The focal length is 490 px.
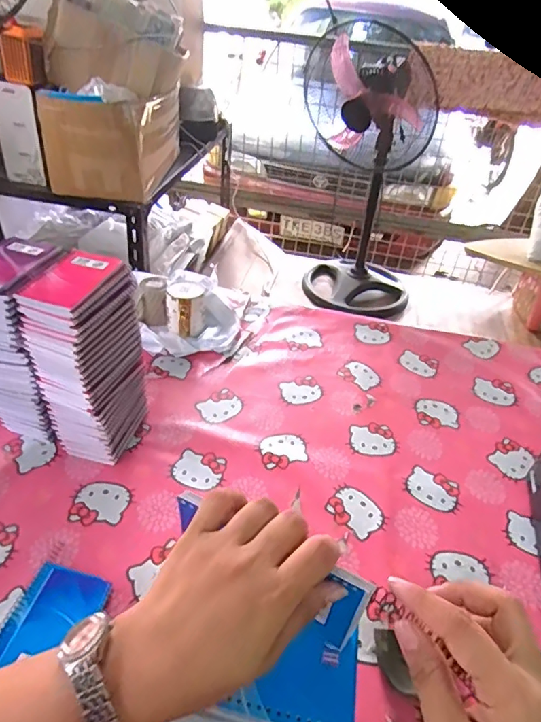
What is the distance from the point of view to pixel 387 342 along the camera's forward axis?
1.063 m

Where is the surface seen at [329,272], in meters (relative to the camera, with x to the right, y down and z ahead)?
(0.231, -0.348, 1.921)

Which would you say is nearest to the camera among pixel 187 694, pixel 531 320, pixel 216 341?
pixel 187 694

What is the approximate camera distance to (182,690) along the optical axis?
248 mm

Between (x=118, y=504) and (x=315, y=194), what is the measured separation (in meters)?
1.877

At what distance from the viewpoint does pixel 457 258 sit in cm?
192.1

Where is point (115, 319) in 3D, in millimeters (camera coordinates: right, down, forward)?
(-216, -58, 682)

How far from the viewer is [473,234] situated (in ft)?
5.994

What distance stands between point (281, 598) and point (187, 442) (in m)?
0.562

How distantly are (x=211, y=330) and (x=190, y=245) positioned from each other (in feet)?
1.933

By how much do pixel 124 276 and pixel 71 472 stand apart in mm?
312

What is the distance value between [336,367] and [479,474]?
32.9cm

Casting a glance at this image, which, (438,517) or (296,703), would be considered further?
(438,517)

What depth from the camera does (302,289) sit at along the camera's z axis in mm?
1843

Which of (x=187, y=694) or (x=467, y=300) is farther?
(x=467, y=300)

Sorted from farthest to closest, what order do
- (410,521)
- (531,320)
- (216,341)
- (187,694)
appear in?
(531,320) → (216,341) → (410,521) → (187,694)

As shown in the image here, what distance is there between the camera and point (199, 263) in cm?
153.9

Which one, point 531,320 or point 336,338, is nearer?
point 336,338

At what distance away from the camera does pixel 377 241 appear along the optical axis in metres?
2.002

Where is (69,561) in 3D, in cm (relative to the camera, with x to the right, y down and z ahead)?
(-25.9, 25.9, 63.1)

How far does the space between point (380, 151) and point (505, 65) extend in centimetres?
42.9

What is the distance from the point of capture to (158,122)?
1170mm

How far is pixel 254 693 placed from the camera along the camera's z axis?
0.311 m
